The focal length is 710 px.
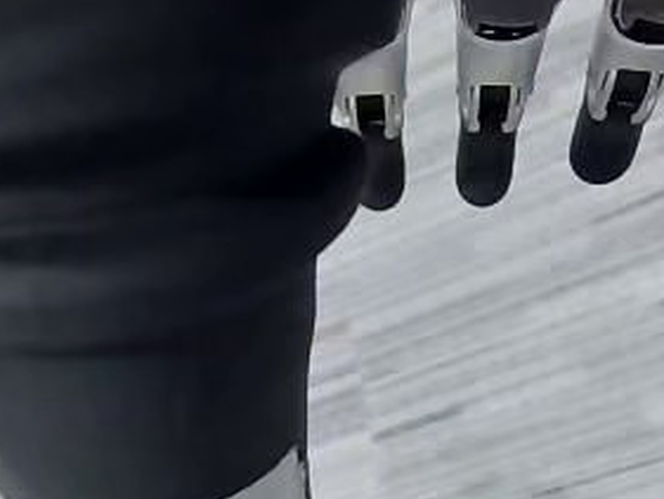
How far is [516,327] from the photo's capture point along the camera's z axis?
60.1 centimetres

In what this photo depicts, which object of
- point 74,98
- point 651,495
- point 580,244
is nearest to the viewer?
point 74,98

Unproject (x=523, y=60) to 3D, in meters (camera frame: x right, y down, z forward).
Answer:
(0.038, -0.037, 0.142)

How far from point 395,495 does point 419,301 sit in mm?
180

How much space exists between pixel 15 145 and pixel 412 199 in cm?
68.1

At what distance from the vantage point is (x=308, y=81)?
51 millimetres

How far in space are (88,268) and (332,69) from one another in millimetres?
22

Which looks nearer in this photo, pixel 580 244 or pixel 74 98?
pixel 74 98

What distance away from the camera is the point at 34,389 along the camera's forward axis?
5.7cm

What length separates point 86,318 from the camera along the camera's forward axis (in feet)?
0.17

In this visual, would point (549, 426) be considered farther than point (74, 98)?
Yes

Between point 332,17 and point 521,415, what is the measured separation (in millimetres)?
556

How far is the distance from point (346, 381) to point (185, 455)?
604 millimetres

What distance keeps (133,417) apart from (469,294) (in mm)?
596

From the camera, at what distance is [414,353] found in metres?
0.64

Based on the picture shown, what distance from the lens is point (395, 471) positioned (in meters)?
0.59

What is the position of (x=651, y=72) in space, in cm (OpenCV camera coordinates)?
(5.6, -3.1, 12.4)

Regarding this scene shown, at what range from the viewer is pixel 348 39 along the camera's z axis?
5.2cm

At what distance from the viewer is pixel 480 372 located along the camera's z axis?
0.60 meters

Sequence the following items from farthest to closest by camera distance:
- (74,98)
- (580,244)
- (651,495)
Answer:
(580,244) → (651,495) → (74,98)

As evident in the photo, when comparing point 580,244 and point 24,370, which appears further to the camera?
point 580,244

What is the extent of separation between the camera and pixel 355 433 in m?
0.62

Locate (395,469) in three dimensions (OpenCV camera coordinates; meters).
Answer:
(0.056, 0.188, 0.591)
